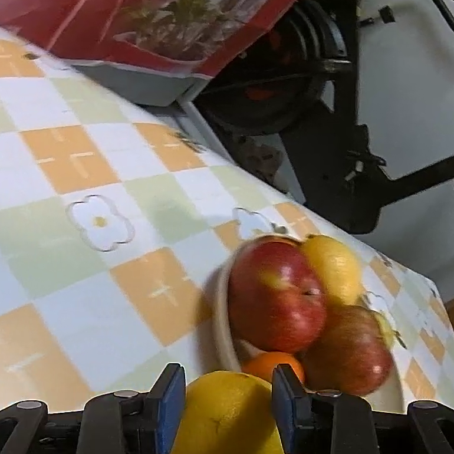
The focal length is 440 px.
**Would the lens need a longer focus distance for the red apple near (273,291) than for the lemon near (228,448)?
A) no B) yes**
B) yes

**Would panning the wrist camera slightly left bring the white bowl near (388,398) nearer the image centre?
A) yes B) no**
B) no

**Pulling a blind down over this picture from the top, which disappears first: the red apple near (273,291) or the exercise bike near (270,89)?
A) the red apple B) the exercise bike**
B) the exercise bike

